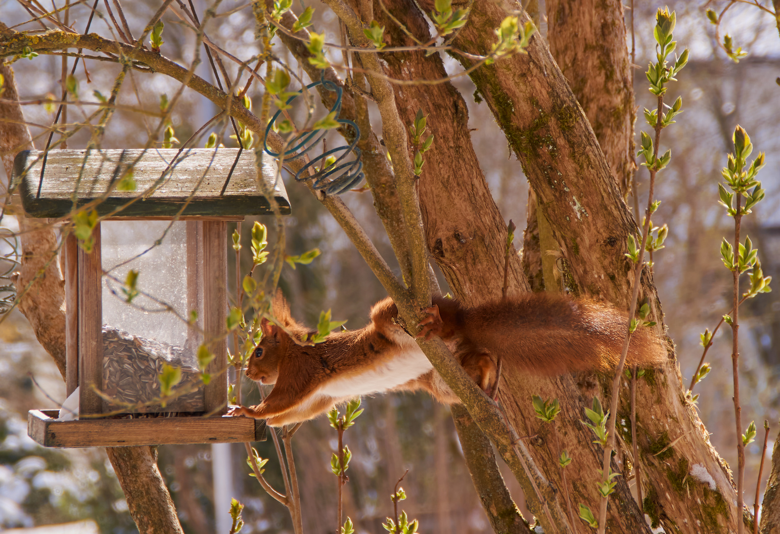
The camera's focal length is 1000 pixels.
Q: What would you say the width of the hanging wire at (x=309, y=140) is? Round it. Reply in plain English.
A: Approximately 0.09 m.
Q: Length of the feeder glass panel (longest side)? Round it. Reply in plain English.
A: Roughly 0.20 m at its longest.
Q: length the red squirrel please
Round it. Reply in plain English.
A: My estimate is 0.41 m.
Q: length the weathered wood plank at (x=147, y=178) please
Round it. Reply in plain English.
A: 0.25 m or so.
